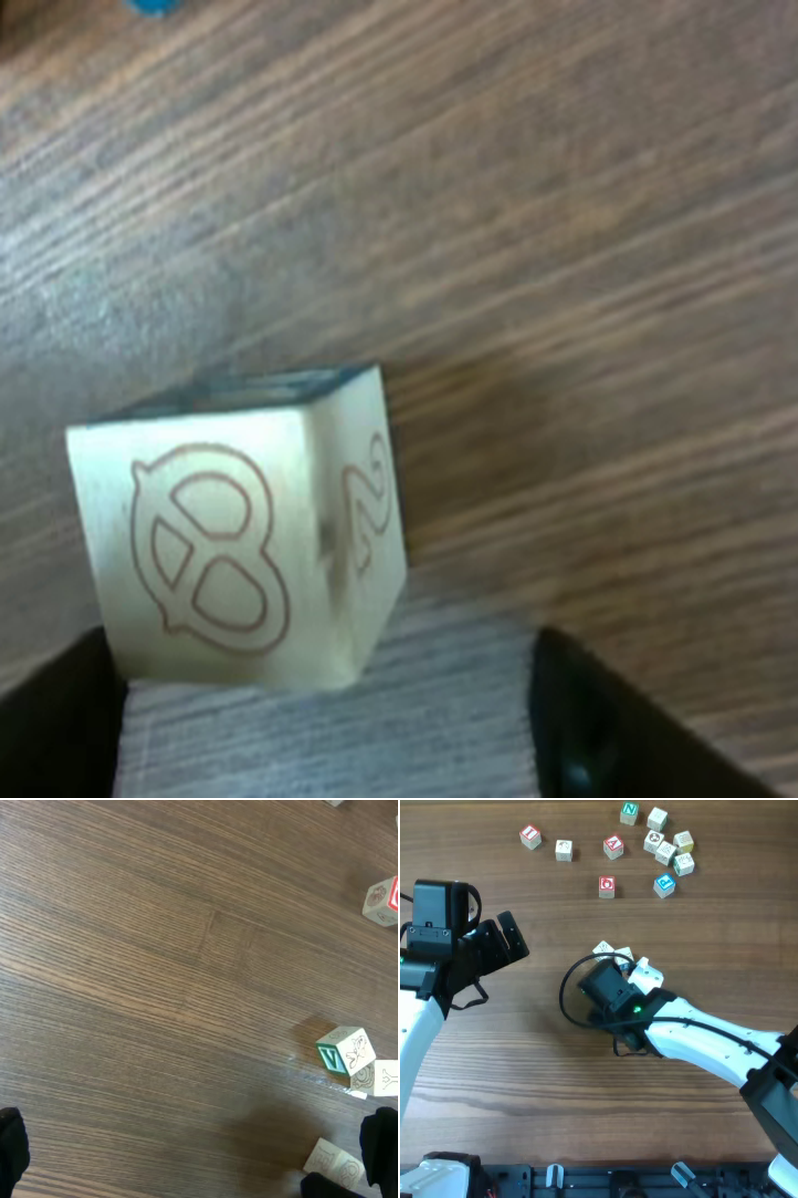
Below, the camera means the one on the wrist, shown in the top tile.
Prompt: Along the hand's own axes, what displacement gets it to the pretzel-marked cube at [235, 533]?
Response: The fingertips will meet the pretzel-marked cube at [235, 533] after a gripper-frame move of 9 millimeters left, 28 millimeters up and 11 millimeters back.

